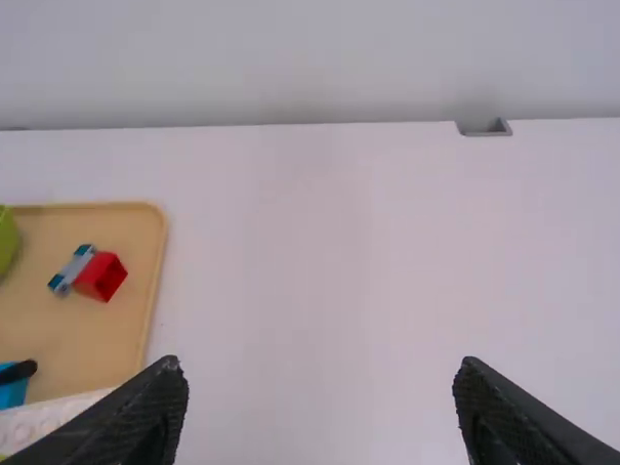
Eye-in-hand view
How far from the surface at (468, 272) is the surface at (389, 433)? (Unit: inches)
~6.3 inches
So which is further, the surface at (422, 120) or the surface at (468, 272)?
the surface at (422, 120)
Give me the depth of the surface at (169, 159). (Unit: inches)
~17.7 inches
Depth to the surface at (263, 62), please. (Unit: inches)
~18.0 inches
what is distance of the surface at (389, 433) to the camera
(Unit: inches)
~11.1 inches
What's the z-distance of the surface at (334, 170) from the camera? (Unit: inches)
~17.4 inches
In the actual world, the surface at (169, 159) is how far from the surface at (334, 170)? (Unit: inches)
~7.3 inches
